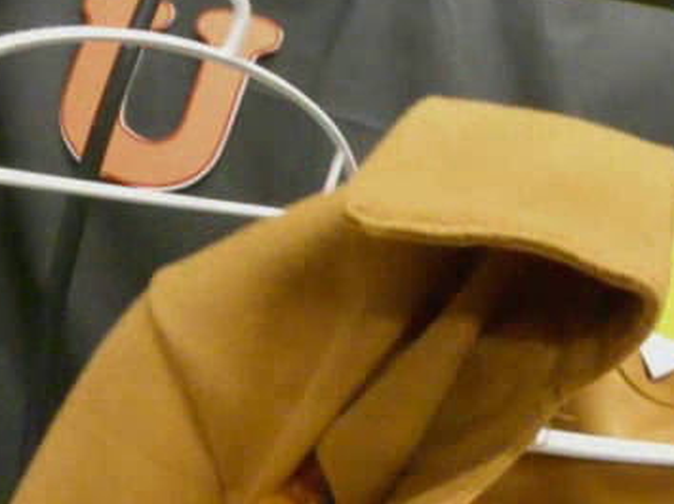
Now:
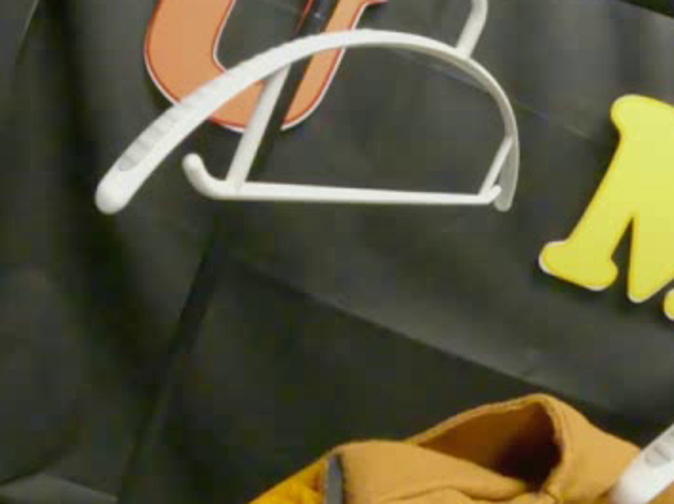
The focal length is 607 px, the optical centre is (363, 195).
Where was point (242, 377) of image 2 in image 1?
hidden
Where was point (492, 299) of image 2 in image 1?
hidden
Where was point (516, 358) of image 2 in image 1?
hidden
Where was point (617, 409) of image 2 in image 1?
hidden
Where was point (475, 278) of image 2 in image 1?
hidden
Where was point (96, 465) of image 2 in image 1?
out of view
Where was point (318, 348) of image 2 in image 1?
hidden
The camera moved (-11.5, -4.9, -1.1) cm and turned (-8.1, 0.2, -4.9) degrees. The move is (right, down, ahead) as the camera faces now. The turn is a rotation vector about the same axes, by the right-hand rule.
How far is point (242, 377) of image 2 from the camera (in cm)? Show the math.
Match in image 1: hidden, so can't triangulate
Estimated depth ≈ 78.8 cm
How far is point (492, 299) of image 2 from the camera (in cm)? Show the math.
Match in image 1: hidden, so can't triangulate
Estimated depth ≈ 73.2 cm
